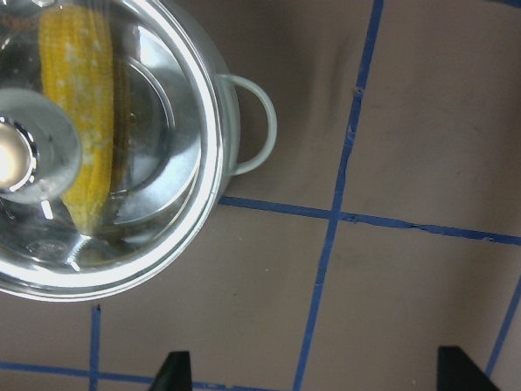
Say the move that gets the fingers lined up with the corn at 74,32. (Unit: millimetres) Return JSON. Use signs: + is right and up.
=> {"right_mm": -161, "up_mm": 169}
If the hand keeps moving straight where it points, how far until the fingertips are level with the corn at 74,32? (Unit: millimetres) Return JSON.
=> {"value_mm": 150}
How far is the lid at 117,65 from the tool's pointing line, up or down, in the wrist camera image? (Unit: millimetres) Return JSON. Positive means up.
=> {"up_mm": 155}
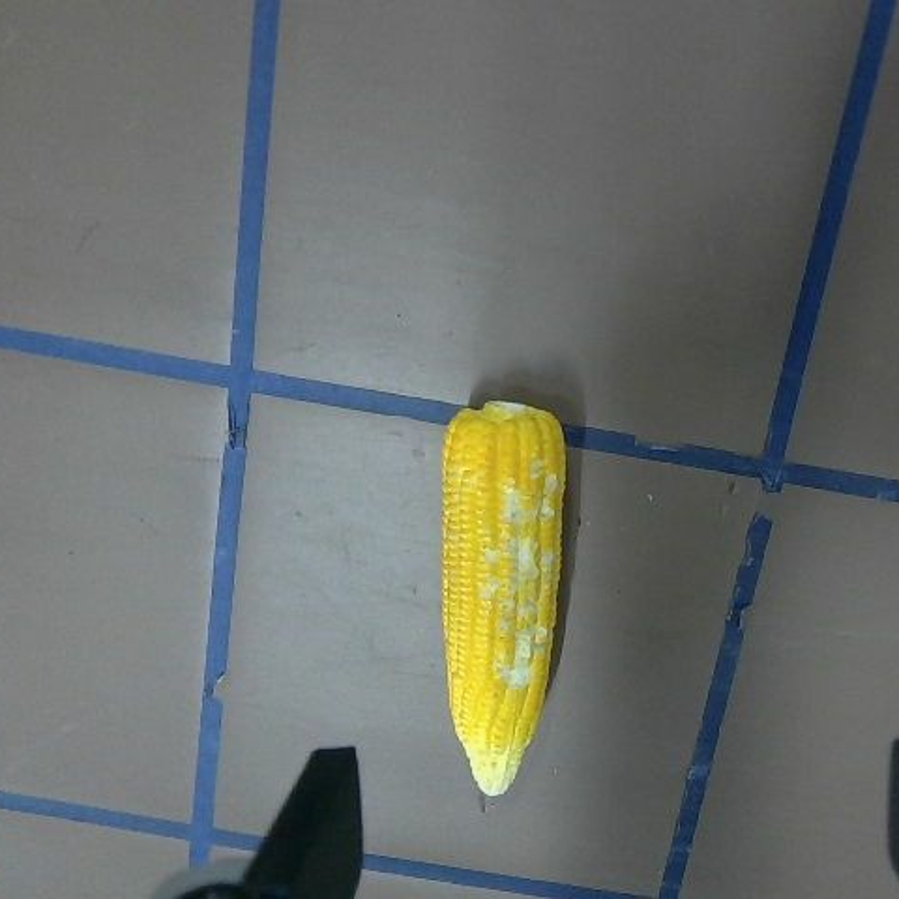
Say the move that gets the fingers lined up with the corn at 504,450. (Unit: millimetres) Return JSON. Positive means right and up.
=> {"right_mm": -32, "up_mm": 38}
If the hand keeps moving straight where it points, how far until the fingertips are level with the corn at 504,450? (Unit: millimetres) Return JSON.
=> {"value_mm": 184}
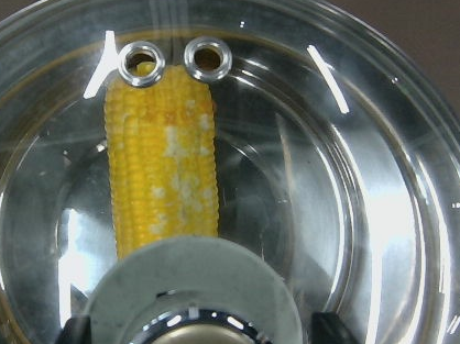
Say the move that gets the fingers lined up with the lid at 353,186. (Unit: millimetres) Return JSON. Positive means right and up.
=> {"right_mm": 80, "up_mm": 32}
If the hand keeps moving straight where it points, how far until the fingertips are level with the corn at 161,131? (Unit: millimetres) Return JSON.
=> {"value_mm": 71}
